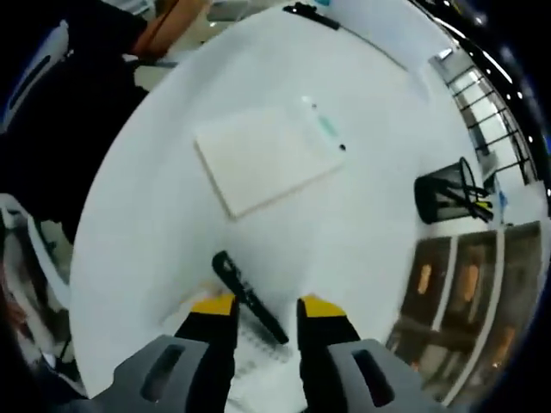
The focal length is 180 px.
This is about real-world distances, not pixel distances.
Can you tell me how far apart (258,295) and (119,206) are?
0.155 m

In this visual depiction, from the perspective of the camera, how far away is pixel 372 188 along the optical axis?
0.617ft

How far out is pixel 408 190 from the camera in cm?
20.6

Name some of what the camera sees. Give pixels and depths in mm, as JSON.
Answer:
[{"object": "ruled sheet", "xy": [250, 358], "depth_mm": 124}, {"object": "white bench", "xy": [361, 232], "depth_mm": 175}]

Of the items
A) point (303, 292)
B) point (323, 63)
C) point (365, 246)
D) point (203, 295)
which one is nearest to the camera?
point (203, 295)

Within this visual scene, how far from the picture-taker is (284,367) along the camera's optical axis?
0.427 feet

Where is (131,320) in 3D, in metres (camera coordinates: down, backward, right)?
(0.103, -0.114, -0.134)

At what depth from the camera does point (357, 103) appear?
0.695 ft

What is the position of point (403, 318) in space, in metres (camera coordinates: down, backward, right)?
(0.132, -0.154, 0.165)

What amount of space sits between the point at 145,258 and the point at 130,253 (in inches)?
0.67

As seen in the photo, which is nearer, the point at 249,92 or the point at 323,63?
the point at 249,92

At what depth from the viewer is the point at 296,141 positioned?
0.545 feet

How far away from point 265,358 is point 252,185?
0.157 meters

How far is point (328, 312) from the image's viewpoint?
8.5 cm

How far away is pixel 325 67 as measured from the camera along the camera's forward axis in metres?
0.215

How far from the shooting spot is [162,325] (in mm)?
115
